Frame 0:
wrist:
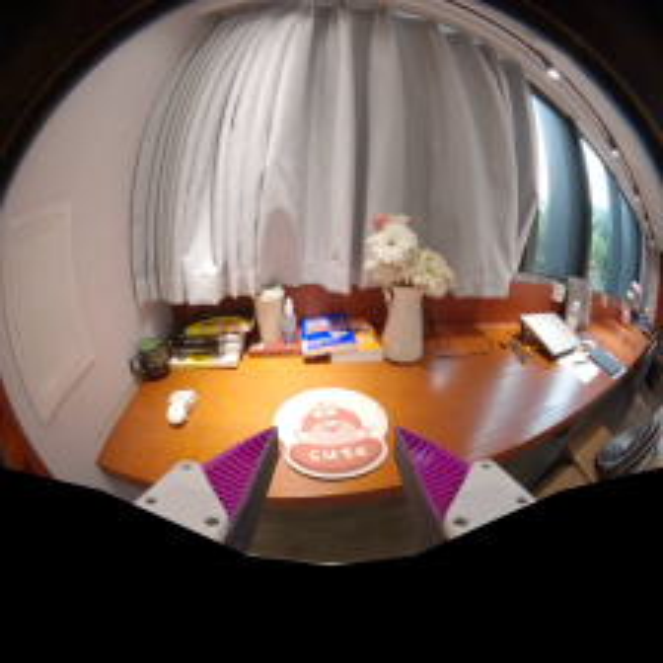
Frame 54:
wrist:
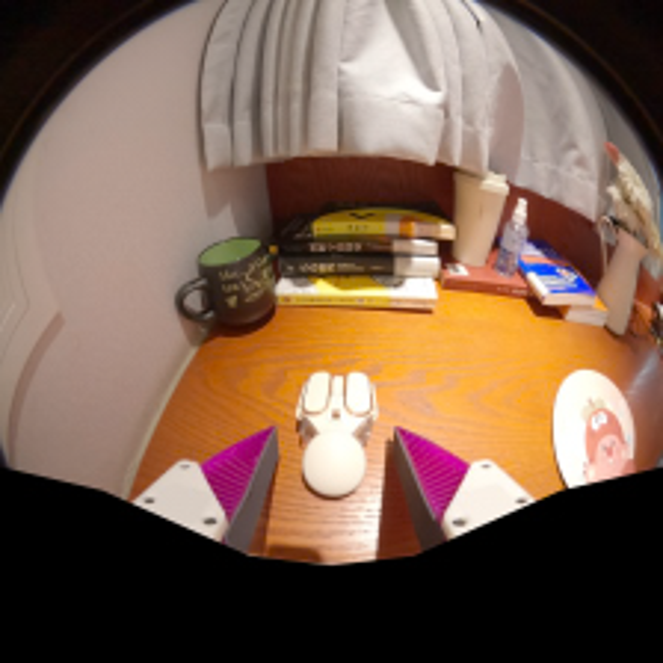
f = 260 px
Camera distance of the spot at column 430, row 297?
Around 0.308 m
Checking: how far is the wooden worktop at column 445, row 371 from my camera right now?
Around 0.252 m
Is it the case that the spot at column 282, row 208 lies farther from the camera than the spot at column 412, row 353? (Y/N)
Y
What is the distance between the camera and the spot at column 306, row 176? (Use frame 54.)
Around 0.426 m
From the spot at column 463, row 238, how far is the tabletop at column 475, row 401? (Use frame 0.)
Around 0.466 m
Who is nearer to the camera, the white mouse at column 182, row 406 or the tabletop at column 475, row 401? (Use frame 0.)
The white mouse
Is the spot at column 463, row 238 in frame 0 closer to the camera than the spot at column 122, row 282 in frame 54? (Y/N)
N
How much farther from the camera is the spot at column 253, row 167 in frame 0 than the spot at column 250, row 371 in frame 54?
0.249 m
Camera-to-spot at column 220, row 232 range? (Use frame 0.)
Around 0.544 m
